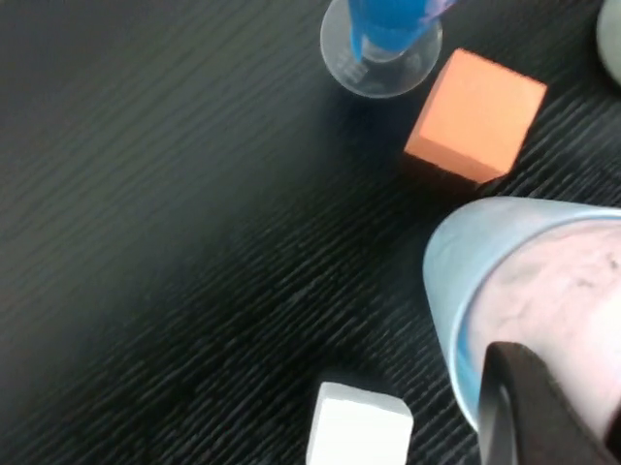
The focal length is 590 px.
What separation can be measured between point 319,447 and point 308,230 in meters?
0.095

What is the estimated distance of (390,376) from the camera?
264mm

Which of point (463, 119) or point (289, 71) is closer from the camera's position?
point (463, 119)

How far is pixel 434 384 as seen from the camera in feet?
0.866

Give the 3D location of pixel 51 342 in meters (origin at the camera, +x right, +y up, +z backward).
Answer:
(-0.117, -0.047, -0.267)

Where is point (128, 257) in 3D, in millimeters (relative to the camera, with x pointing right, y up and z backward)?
(-84, -9, -271)

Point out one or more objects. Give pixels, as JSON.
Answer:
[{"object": "pink cup", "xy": [568, 292]}]

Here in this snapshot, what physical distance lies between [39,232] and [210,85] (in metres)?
0.104

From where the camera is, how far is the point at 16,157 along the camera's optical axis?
10.89 inches

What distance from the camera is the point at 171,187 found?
275 mm

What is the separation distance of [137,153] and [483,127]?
15.6cm

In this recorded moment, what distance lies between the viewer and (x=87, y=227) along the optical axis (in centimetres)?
27.3

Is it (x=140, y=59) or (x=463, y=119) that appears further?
(x=140, y=59)

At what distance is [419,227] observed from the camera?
272mm

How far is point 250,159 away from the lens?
276 mm

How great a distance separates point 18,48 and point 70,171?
0.216 feet

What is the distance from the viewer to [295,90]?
280 mm
